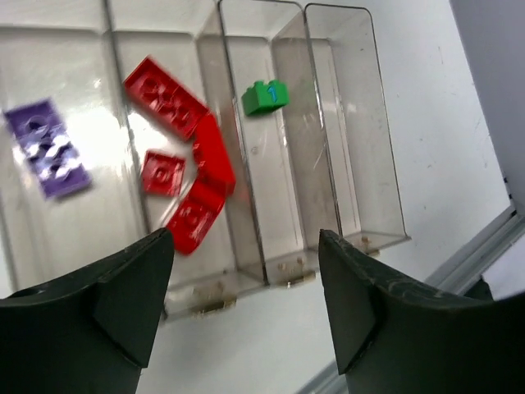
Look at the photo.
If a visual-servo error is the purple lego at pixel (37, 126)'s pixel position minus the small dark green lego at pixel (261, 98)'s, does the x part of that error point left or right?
Left.
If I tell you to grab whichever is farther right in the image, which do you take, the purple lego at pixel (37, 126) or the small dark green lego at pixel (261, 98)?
The small dark green lego.
